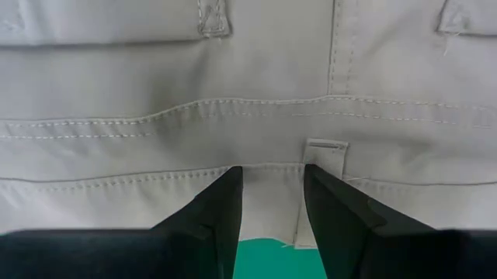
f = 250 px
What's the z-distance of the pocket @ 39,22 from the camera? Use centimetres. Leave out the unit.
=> 9.1
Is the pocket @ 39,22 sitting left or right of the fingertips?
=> left
